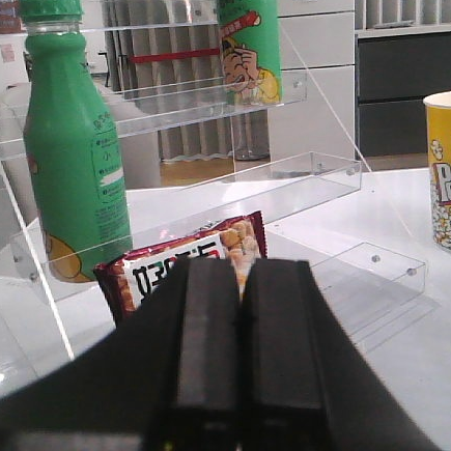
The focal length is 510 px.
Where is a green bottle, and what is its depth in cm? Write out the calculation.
Position in the image: (71, 139)
Endpoints: (25, 144), (115, 128)
Size in pixels = sqrt((115 - 25)^2 + (144 - 128)^2) = 91 px
True size ≈ 6.2 cm
Distance = focal length * true size / size in pixels = 510 * 6.2 / 91 = 34.7 cm
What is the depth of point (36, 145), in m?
0.36
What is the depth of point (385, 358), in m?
0.43
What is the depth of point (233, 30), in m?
0.53
